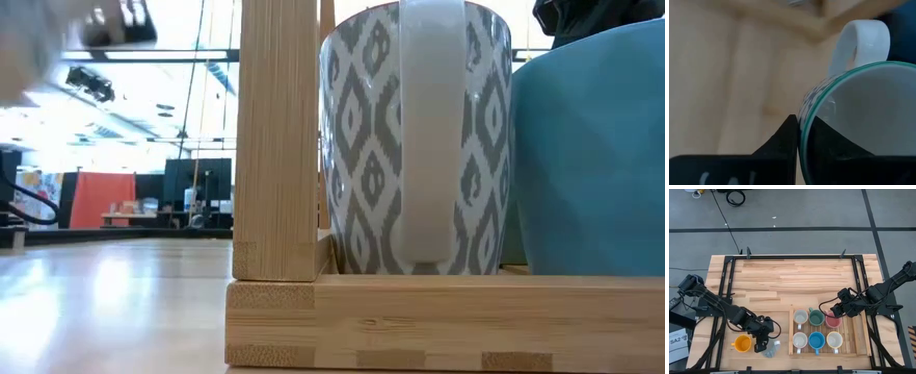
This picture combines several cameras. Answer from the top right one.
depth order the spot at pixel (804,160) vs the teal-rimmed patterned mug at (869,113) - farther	the teal-rimmed patterned mug at (869,113)
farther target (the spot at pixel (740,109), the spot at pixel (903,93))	the spot at pixel (740,109)
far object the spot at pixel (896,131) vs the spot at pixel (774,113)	the spot at pixel (774,113)
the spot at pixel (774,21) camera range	23.1 cm
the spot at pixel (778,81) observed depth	24.2 cm
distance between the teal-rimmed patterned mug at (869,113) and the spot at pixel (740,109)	15.9 cm
